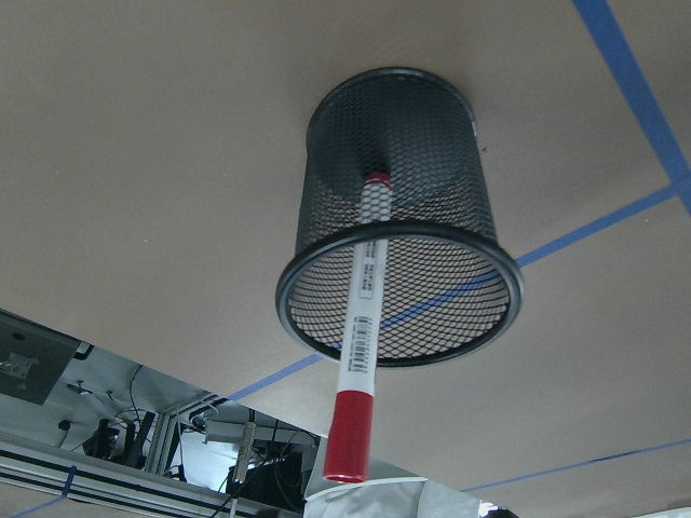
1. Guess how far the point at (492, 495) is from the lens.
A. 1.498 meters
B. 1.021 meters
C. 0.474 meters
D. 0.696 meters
D.
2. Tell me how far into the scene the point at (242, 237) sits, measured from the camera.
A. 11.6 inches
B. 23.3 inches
A.
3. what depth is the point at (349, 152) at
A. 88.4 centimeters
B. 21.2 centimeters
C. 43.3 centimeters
B.
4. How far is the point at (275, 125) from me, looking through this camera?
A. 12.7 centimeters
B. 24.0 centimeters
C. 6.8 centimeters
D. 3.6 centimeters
B.
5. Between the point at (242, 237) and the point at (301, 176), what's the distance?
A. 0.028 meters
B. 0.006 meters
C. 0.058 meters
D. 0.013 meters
C.
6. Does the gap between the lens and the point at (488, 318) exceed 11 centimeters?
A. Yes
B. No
A.
